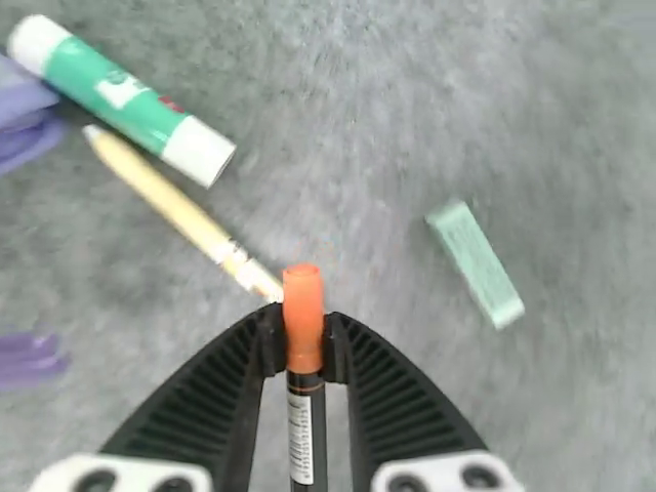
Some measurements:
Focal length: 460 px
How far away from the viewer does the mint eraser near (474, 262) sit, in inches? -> 8.5 in
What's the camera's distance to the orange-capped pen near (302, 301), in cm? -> 12.1 cm
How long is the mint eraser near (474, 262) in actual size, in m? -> 0.066 m
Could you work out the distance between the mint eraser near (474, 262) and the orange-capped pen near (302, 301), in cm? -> 12.0 cm
